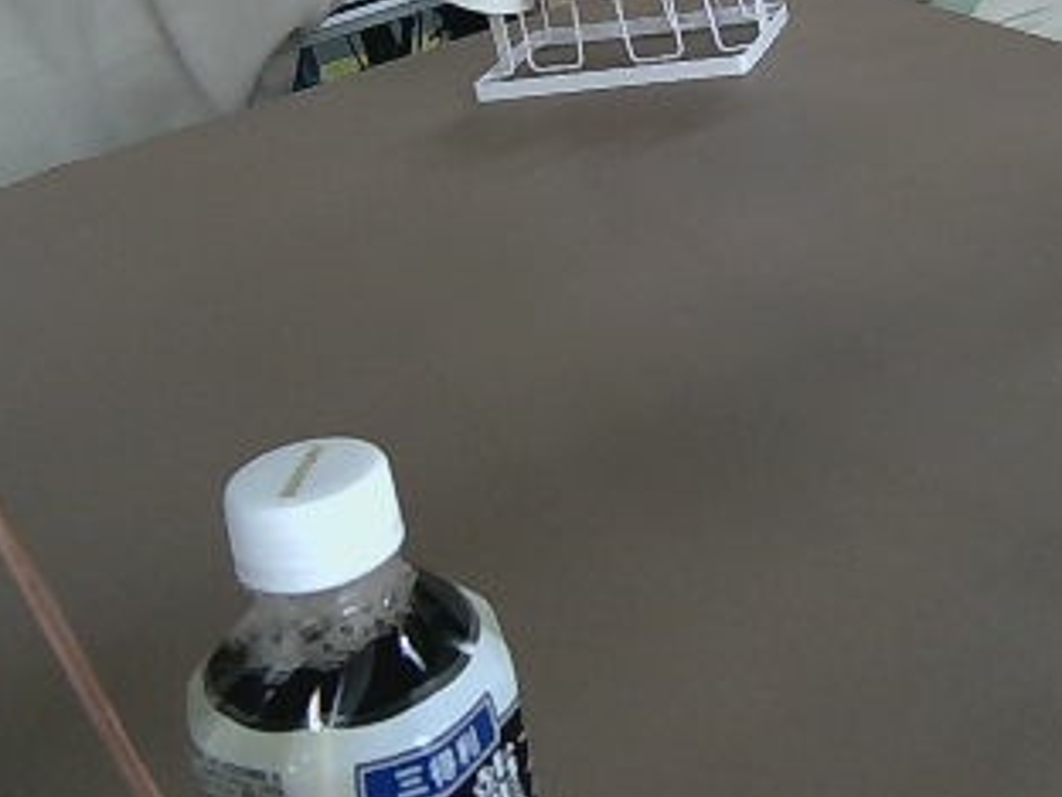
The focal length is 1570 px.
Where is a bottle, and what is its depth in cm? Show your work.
Pixel: (362, 761)
Edge pixels: (200, 777), (518, 718)
Size in the image = sqrt((518 - 200)**2 + (777 - 718)**2) = 323 px
True size ~ 5.9 cm
Distance = focal length * true size / size in the image = 1570 * 5.9 / 323 = 28.7 cm
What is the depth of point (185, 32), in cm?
185.8
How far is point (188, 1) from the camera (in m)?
1.85
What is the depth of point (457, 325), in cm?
85.7
